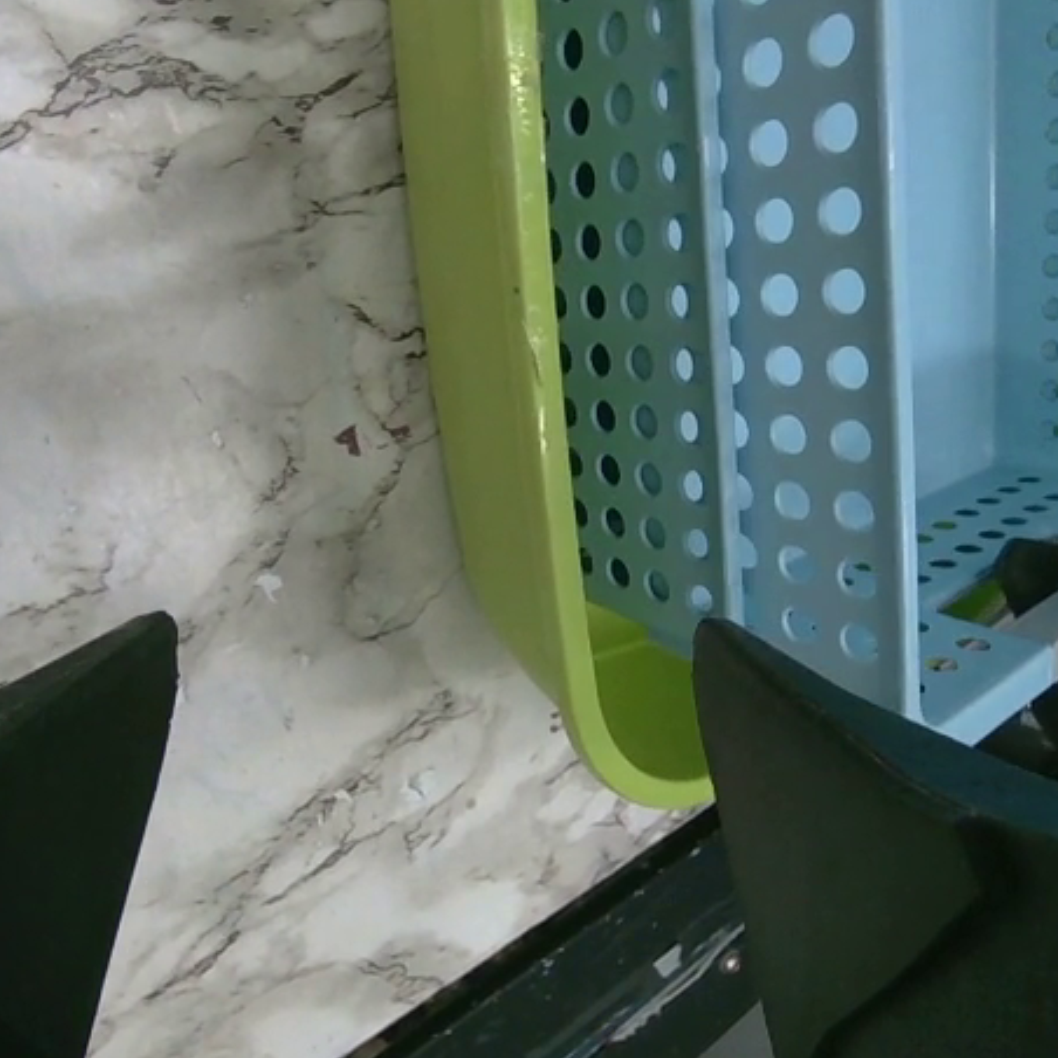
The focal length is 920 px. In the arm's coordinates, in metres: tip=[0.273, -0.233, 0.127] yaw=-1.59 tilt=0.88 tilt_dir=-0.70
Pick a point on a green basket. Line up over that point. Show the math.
Green basket: pixel (462, 1)
Spot straight below the gripper: (181, 513)
Offset right in the image ≈ 0.046 m
Offset up in the image ≈ 0.114 m
Image right, in the arm's axes = (cos(yaw), sin(yaw)) = (cos(-1.59), sin(-1.59)) = (-0.019, -1.000)
Image up, in the arm's axes = (-sin(yaw), cos(yaw)) = (1.000, -0.019)
Move = offset right × image right + offset up × image up = 0.046 × (-0.019, -1.000) + 0.114 × (1.000, -0.019) = (0.113, -0.048) m
Goal = tip + move = (0.273, -0.233) + (0.113, -0.048) = (0.386, -0.281) m
Length of the move = √(0.113² + (-0.048)²) = 0.123 m
Already lined up (within 0.02 m)? 0.123 ≥ 0.02, so no
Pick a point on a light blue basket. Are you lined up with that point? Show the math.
Light blue basket: pixel (951, 172)
Spot straight below the gripper: (181, 513)
Offset right in the image ≈ 0.286 m
Offset up in the image ≈ 0.102 m
Image right, in the arm's axes = (cos(yaw), sin(yaw)) = (cos(-1.59), sin(-1.59)) = (-0.019, -1.000)
Image up, in the arm's axes = (-sin(yaw), cos(yaw)) = (1.000, -0.019)
Move = offset right × image right + offset up × image up = 0.286 × (-0.019, -1.000) + 0.102 × (1.000, -0.019) = (0.097, -0.288) m
Goal = tip + move = (0.273, -0.233) + (0.097, -0.288) = (0.370, -0.521) m
Length of the move = √(0.097² + (-0.288)²) = 0.304 m
Lined up (within 0.02 m)? 0.304 ≥ 0.02, so no
